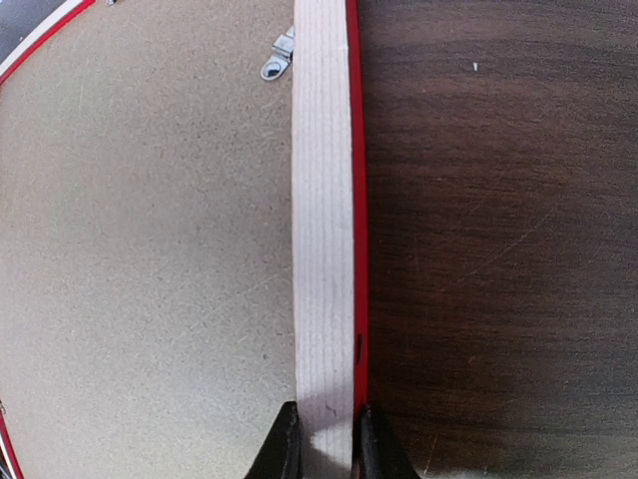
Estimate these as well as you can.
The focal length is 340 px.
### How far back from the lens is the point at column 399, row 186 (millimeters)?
97 millimeters

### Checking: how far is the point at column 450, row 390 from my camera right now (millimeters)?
90 millimeters

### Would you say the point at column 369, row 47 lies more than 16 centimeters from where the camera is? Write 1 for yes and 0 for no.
0

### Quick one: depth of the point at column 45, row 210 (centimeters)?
14.8 centimeters

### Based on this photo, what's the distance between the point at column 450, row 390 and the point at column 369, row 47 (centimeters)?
11.2 centimeters

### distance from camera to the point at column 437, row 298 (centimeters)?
9.2 centimeters

